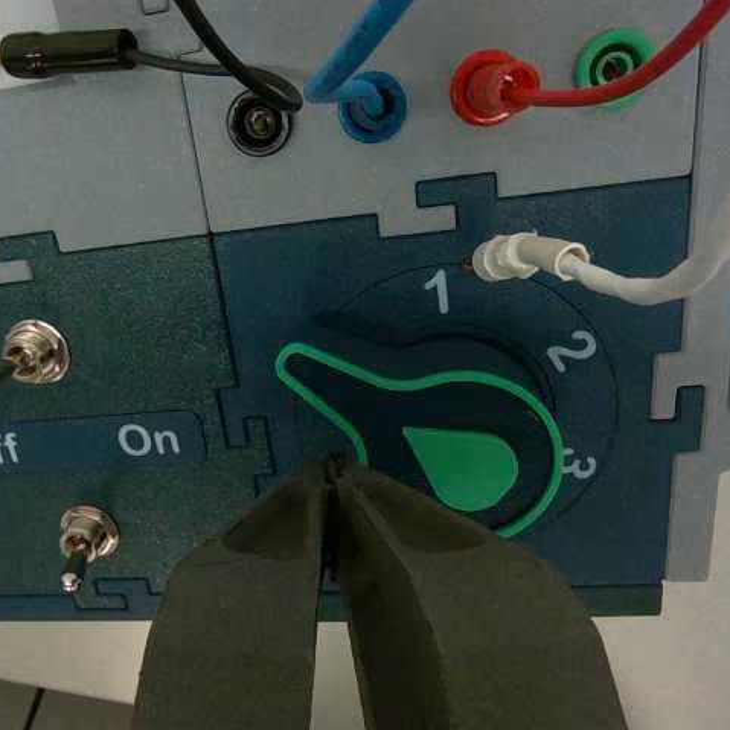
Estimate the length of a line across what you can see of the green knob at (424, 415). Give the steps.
True size ~ 6.3 cm
Endpoints: (290, 345), (560, 486)
Apparent size = sqrt((560 - 290)**2 + (486 - 345)**2) = 305 px
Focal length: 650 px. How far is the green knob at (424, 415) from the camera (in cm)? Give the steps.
Depth = focal length * true size / apparent size = 650 * 6.3 / 305 = 13.4 cm
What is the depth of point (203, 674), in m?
0.069
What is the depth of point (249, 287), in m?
0.149
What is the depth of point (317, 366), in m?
0.136
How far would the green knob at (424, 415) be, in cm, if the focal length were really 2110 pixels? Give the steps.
Depth = focal length * true size / apparent size = 2110 * 6.3 / 305 = 43.6 cm
